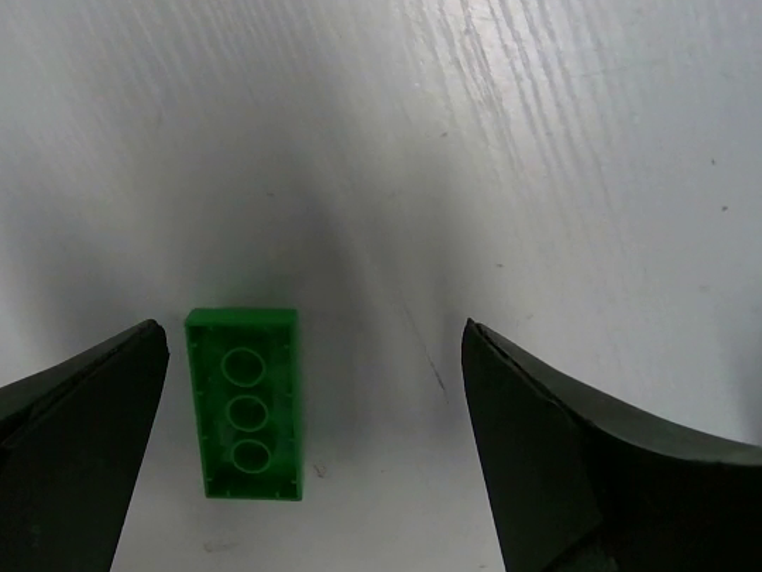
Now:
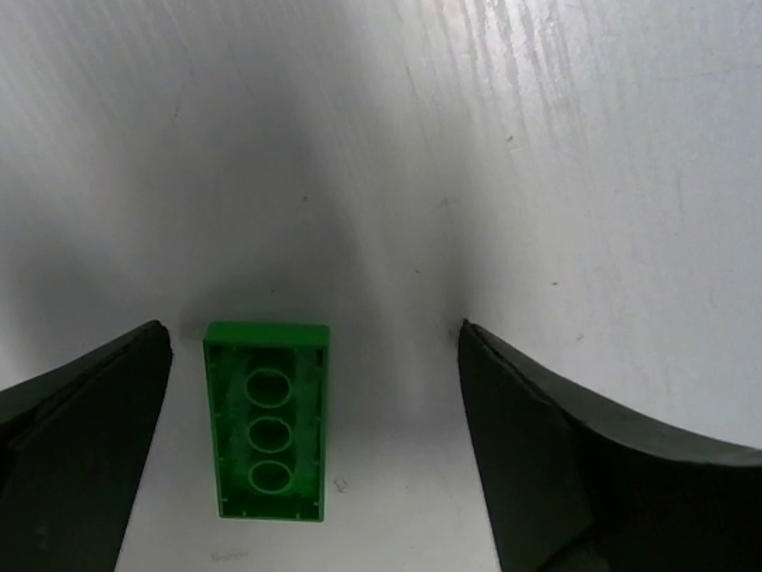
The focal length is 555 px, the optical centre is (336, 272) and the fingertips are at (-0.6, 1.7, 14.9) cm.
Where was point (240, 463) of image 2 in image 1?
[223, 444]
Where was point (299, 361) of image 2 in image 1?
[274, 344]
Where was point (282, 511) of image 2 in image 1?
[263, 491]
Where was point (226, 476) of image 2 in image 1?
[210, 456]
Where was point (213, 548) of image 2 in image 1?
[205, 538]
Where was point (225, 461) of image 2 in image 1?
[208, 440]
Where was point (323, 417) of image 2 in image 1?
[296, 395]
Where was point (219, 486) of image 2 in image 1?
[204, 466]
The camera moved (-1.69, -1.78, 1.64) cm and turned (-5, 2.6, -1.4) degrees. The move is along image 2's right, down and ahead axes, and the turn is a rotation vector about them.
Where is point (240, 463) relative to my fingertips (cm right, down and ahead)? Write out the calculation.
In image 1: (223, 444)
Lens distortion: small
With the camera's turn undone = (223, 444) rotated by (5, -2.6, 1.4) degrees = (196, 391)
Parallax in y = 391 - 463 = -72 px
Pixels from centre = 391 - 272 = 119 px
Depth = (focal length * move down - pixels from centre * move ahead) / parallax = (555 * (-1.78) - 119 * 1.64) / (-72) = (-987.9 - 195.16) / (-72) = -1183.06 / (-72) = 16.4 cm
Right of the camera = (x - centre x) * depth / focal length = (240 - 336) * 16.4 / 555 = -2.8 cm
Down from the camera = (y - centre y) * depth / focal length = (463 - 272) * 16.4 / 555 = 5.6 cm
From the fingertips = (right, down, depth) - fingertips = (-2.8, 5.6, 16.4) - (-0.6, 1.7, 14.9) = (-2.2, 3.9, 1.5) cm
Between the fingers? no
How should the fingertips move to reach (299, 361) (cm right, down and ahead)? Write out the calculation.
In image 1: (274, 344)
Lens distortion: small
With the camera's turn undone = (274, 344) rotated by (5, -2.6, 1.4) degrees = (248, 294)
Parallax in y = 294 - 361 = -67 px
Pixels from centre = 294 - 272 = 22 px
Depth = (focal length * move down - pixels from centre * move ahead) / parallax = (555 * (-1.78) - 22 * 1.64) / (-67) = (-987.9 - 36.08) / (-67) = -1023.98 / (-67) = 15.3 cm
Right of the camera = (x - centre x) * depth / focal length = (299 - 336) * 15.3 / 555 = -1.0 cm
Down from the camera = (y - centre y) * depth / focal length = (361 - 272) * 15.3 / 555 = 2.5 cm
From the fingertips = (right, down, depth) - fingertips = (-1.0, 2.5, 15.3) - (-0.6, 1.7, 14.9) = (-0.4, 0.8, 0.4) cm
Between the fingers? yes
